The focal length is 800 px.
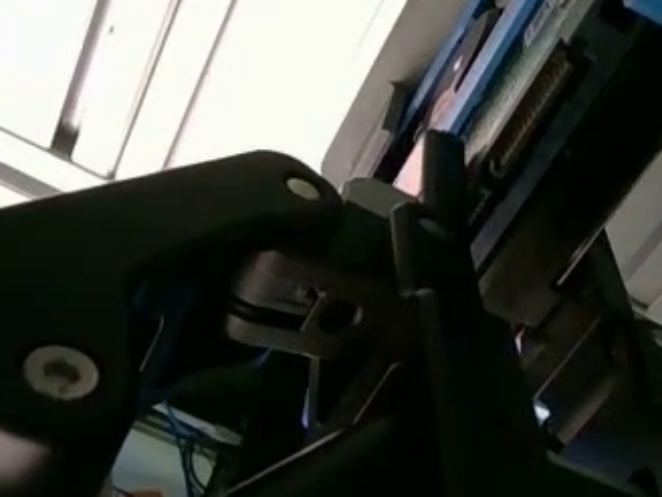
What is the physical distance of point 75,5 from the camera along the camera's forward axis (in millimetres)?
284

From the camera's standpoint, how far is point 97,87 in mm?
298

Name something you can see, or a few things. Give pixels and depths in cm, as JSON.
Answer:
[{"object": "disk", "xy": [598, 93], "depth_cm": 11.7}]

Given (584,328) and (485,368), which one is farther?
(584,328)

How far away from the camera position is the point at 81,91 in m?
0.300

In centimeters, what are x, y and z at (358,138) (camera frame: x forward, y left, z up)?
(28.0, -1.0, 3.8)

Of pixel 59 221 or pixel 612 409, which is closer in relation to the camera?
pixel 59 221

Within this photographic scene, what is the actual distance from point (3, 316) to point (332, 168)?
21.6 cm

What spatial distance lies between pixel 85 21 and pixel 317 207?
205 millimetres

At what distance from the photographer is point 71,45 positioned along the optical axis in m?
0.292

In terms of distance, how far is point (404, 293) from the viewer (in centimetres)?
10.0

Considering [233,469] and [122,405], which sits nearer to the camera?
[122,405]

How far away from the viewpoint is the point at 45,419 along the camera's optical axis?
69 mm

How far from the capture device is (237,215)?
0.337 ft

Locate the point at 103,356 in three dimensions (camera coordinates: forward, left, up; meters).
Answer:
(0.076, 0.021, -0.010)

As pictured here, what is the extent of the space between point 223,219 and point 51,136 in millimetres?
231

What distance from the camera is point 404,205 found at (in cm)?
12.1

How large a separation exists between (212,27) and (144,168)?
0.063 m
